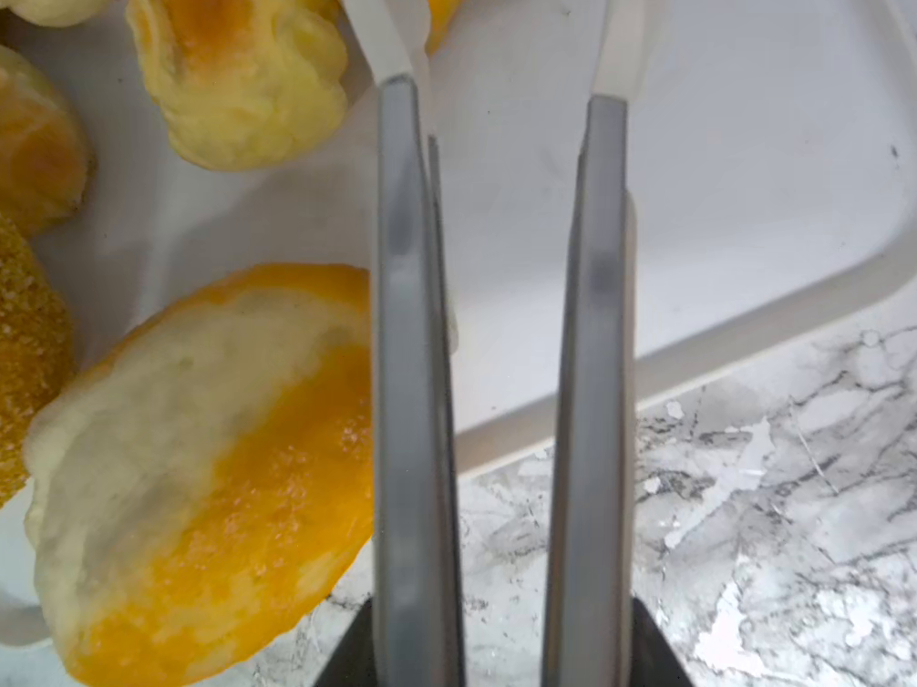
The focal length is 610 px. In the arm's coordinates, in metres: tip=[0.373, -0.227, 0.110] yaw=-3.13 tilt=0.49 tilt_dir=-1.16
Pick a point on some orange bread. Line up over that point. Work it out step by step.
Orange bread: at (196, 524)
Going straight down, the gripper lands at: (493, 624)
Gap right in the picture ≈ -0.080 m
Gap up in the picture ≈ -0.006 m (measured parallel to the ground, though from here the point appears above the landing spot)
Picture right, in the arm's axes = (cos(yaw), sin(yaw)) = (cos(-3.13), sin(-3.13)) = (-1.000, -0.012)
Picture up, in the arm's axes = (-sin(yaw), cos(yaw)) = (0.012, -1.000)
Move = gap right × picture right + gap up × picture up = -0.080 × (-1.000, -0.012) + (-0.006) × (0.012, -1.000) = (0.080, 0.007) m
Target = tip + move = (0.373, -0.227) + (0.080, 0.007) = (0.453, -0.220) m
Length of the move = √(0.080² + 0.007²) = 0.080 m
Lined up to begin with (within 0.02 m)? 0.080 ≥ 0.02, so no
